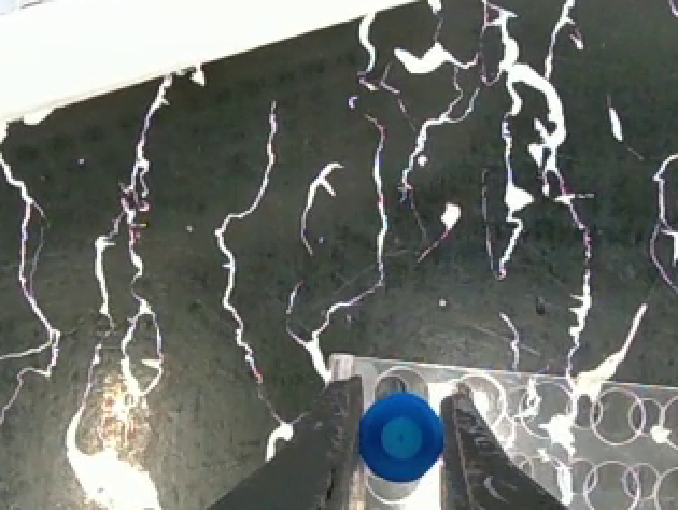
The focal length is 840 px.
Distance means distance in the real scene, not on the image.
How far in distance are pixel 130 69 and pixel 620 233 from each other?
16.1cm

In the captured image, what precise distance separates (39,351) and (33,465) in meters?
0.03

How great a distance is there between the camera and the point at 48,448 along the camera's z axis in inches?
9.29

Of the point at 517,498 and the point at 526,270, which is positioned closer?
the point at 517,498

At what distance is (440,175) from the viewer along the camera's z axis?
0.819ft

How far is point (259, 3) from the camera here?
0.14 m

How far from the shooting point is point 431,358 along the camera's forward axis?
0.794 ft

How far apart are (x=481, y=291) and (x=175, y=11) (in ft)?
0.44

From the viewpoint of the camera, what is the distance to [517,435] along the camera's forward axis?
24.0 cm

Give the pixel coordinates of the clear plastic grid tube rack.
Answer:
(674, 476)

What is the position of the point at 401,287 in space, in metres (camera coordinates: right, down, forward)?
(0.019, 0.010, 0.245)

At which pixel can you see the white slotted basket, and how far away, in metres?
(160, 39), 0.143 metres

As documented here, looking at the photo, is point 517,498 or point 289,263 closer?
point 517,498

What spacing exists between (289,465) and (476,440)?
0.090 ft

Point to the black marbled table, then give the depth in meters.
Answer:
(590,104), 0.254 meters

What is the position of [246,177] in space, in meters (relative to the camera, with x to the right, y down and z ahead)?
(-0.026, -0.022, 0.248)

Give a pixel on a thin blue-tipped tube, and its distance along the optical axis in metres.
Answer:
[403, 440], 0.124 metres

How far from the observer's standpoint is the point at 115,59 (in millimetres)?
143

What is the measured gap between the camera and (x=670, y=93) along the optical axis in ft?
0.84

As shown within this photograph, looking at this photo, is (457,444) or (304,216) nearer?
(457,444)

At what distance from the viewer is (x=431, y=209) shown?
0.814 feet
